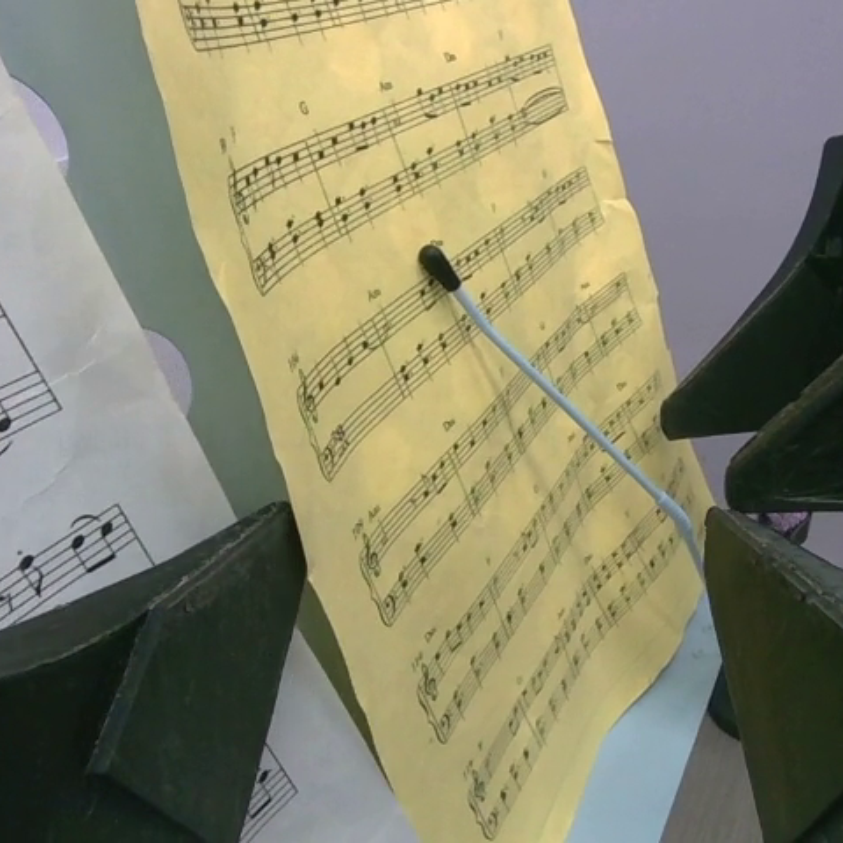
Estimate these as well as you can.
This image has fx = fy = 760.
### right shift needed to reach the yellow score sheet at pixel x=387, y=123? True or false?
False.

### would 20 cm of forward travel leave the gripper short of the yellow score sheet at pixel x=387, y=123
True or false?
False.

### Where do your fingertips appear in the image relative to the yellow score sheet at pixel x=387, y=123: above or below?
Below.

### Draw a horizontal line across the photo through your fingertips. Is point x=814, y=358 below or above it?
Above.

